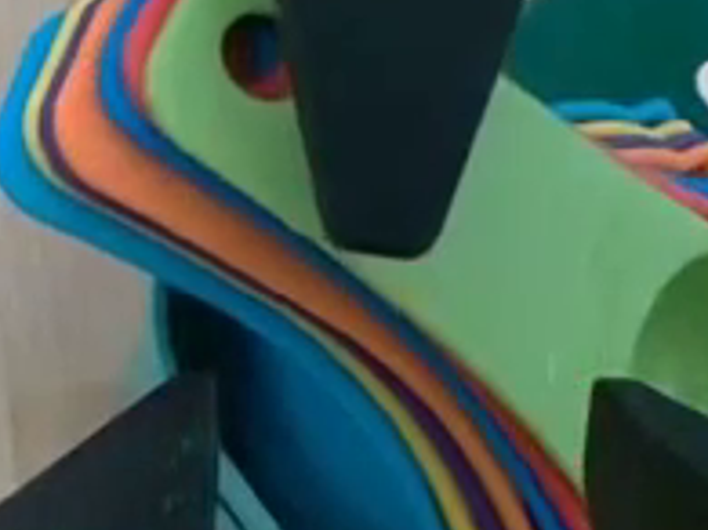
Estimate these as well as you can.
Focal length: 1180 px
**Question:** Of the two, the spot at [92, 332] and the spot at [154, 5], which one is farther back?
**Answer:** the spot at [92, 332]

**Question:** Need to know if the spot at [103, 114] is further from the camera than the spot at [1, 230]. Write 1 for yes and 0 for no.
**Answer:** 0

**Question:** If I'm looking through this camera, how far away is the spot at [688, 67]?
**Answer:** about 25.9 centimetres

**Question:** Please report the distance between the lens and the spot at [317, 252].
**Answer:** about 12.8 centimetres

**Question:** From this vantage point, how far off is the spot at [147, 107]?
**Answer:** about 12.2 centimetres

**Question:** Give an estimate of the distance between the spot at [688, 67] and the spot at [103, 114].
**Answer:** about 16.9 centimetres

